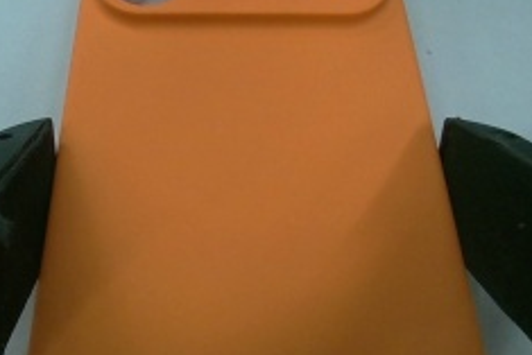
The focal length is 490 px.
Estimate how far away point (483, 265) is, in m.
0.079
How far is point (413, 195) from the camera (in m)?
0.081
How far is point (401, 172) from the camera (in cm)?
8.3
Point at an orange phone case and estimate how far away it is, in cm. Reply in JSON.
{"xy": [252, 286], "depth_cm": 7.5}
